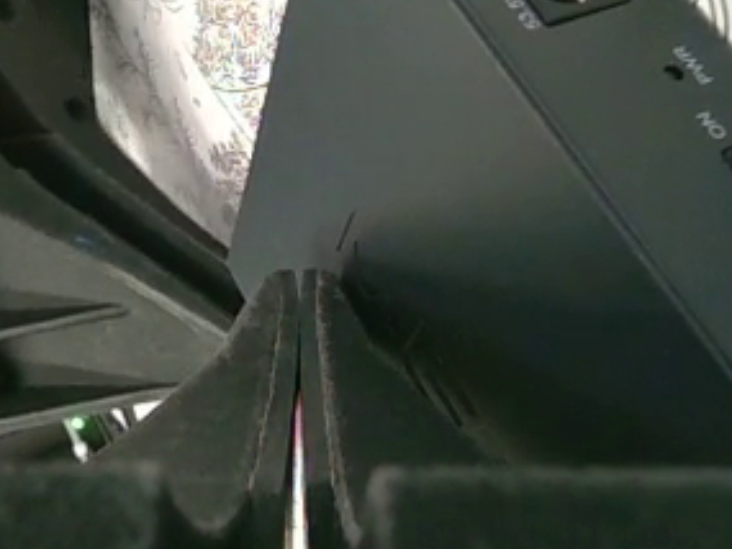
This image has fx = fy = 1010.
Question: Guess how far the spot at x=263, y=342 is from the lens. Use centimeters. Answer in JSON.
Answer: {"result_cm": 11.3}

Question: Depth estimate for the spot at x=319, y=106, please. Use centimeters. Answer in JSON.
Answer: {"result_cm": 13.4}

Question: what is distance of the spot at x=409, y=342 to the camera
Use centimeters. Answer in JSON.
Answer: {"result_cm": 13.5}

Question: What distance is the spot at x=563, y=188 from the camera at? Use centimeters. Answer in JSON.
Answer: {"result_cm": 9.5}

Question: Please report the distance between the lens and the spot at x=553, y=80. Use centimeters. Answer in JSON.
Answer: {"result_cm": 9.6}

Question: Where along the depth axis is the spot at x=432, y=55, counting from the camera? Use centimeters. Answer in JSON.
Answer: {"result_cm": 10.6}

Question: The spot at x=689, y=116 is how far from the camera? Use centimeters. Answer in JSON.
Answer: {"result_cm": 9.7}

